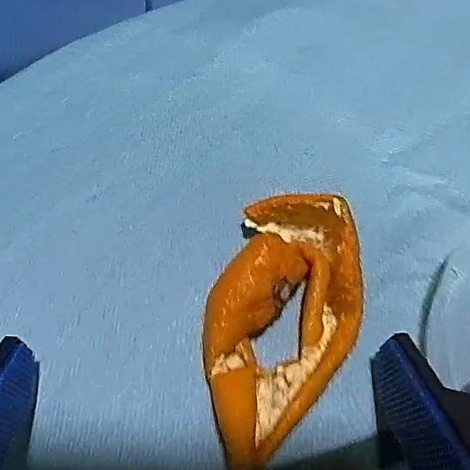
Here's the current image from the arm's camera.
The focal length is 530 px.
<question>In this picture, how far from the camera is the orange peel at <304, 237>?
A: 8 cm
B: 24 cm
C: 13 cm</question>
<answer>C</answer>
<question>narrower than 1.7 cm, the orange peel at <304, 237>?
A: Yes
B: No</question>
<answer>B</answer>
